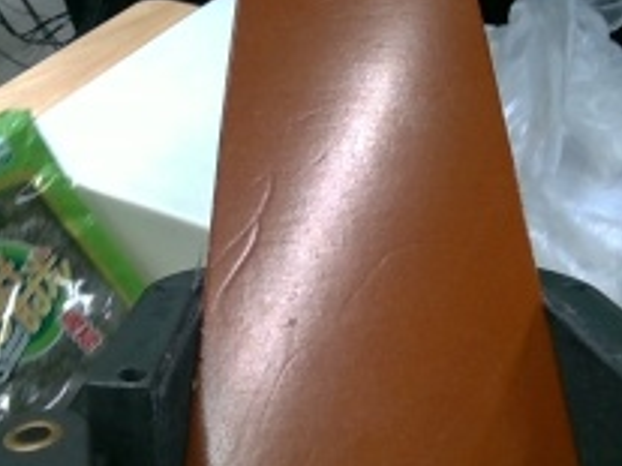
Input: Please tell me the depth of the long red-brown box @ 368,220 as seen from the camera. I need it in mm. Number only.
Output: 98
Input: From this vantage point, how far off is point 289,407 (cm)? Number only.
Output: 8.0
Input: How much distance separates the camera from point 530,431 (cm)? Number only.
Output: 7.9
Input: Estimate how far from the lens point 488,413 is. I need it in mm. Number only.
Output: 80
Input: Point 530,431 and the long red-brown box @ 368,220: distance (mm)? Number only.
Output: 37
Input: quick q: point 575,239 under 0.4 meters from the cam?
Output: Yep.
